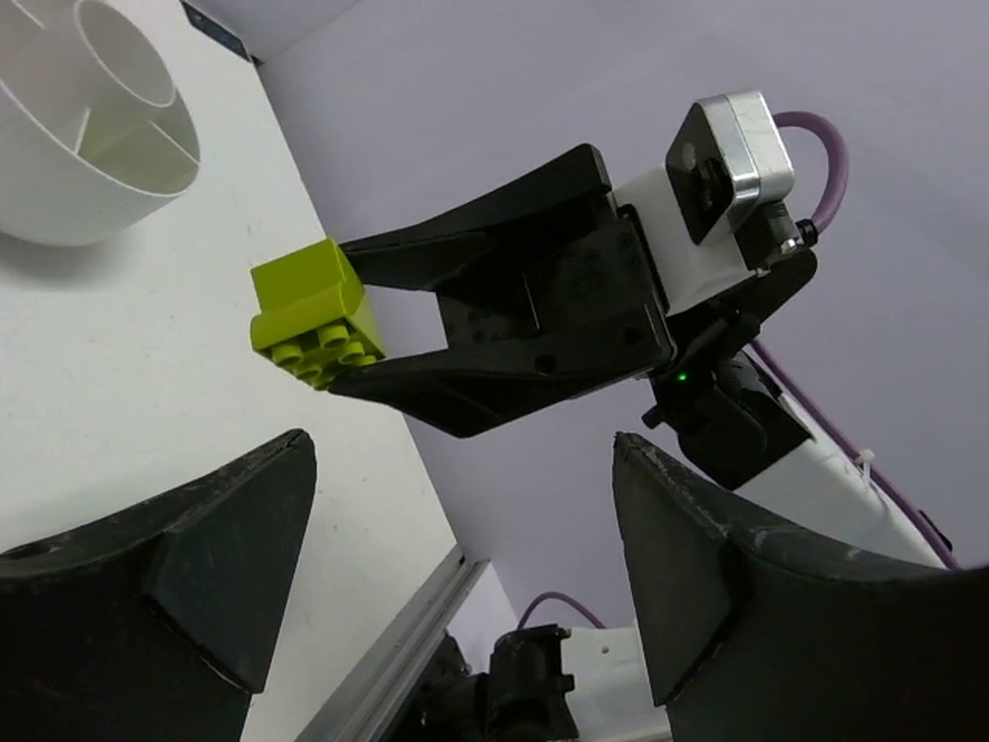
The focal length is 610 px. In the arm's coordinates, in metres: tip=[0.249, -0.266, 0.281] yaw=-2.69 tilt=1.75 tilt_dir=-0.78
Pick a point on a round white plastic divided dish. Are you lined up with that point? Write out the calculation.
Round white plastic divided dish: at (98, 132)
Where the gripper would land if it went straight down: left of the picture
Error right in the picture ≈ -0.141 m (measured in the arm's xy plane; from this camera angle, the point appears right of the landing spot)
Error up in the picture ≈ 0.243 m
Picture right, in the arm's axes = (cos(yaw), sin(yaw)) = (cos(-2.69), sin(-2.69)) = (-0.900, -0.436)
Picture up, in the arm's axes = (-sin(yaw), cos(yaw)) = (0.436, -0.900)
Move = error right × picture right + error up × picture up = -0.141 × (-0.900, -0.436) + 0.243 × (0.436, -0.900) = (0.233, -0.157) m
Goal = tip + move = (0.249, -0.266) + (0.233, -0.157) = (0.482, -0.423) m
Distance to move = √(0.233² + (-0.157)²) = 0.281 m
Lined up (within 0.02 m)? 0.281 ≥ 0.02, so no
